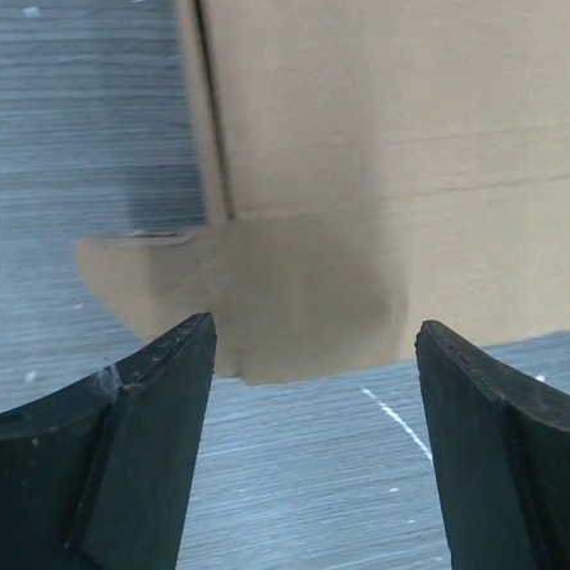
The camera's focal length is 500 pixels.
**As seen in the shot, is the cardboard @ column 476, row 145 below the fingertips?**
no

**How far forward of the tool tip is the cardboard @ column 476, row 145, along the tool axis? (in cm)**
5.1

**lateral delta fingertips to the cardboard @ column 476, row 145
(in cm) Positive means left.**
-5.3

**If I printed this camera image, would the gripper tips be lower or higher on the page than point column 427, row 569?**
higher

